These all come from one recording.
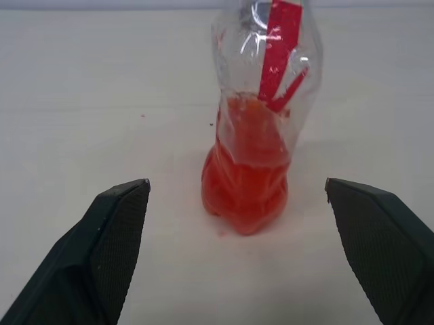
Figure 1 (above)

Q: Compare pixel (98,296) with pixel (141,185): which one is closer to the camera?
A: pixel (98,296)
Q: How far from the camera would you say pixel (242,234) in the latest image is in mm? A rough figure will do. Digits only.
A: 179
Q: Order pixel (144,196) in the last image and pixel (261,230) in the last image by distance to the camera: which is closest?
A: pixel (144,196) in the last image
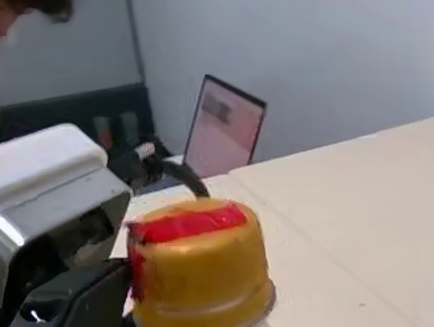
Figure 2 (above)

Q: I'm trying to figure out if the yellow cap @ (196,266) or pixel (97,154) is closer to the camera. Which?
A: yellow cap @ (196,266)
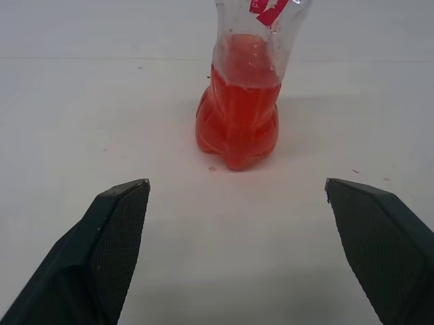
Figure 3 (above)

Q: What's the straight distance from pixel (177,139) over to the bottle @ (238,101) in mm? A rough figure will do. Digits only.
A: 75
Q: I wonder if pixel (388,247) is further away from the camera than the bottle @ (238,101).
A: no
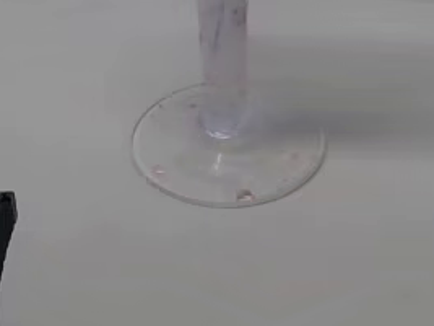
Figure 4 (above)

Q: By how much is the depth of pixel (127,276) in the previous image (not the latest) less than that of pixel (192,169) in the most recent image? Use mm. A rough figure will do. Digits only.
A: 158
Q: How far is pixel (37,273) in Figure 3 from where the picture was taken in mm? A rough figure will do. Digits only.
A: 59
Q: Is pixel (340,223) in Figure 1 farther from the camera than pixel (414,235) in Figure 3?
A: yes
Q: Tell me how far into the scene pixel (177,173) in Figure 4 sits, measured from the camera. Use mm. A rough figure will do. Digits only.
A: 233
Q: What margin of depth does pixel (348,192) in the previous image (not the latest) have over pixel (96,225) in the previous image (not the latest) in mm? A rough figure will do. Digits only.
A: 23
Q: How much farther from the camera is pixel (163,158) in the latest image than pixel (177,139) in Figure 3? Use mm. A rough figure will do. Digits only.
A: 36
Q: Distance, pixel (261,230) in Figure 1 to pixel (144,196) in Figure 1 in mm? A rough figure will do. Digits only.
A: 106
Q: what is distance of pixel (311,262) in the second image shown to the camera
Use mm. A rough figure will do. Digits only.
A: 503
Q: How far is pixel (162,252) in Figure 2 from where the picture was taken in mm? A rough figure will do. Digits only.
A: 100
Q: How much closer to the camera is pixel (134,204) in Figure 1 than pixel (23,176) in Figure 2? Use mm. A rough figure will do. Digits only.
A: 40
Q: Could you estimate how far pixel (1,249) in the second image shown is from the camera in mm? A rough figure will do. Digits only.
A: 117
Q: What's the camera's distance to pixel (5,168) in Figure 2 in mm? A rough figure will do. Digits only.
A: 127
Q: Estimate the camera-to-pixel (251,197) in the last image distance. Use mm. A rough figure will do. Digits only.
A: 226
